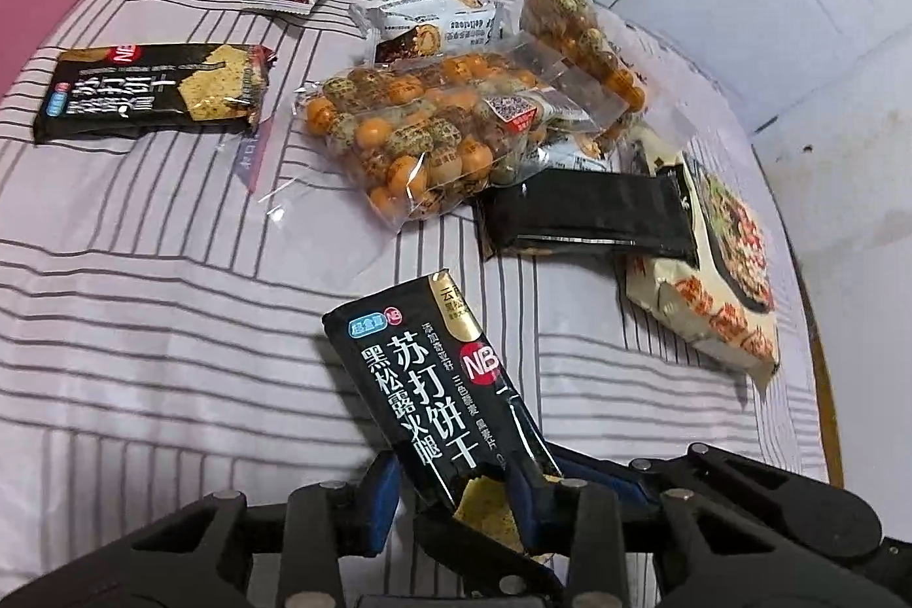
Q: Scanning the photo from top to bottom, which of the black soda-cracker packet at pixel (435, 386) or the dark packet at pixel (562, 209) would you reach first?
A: the dark packet
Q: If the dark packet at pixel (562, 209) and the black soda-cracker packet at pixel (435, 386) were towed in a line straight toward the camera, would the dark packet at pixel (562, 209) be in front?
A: no
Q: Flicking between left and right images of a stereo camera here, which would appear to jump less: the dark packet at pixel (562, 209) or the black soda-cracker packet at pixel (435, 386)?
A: the dark packet
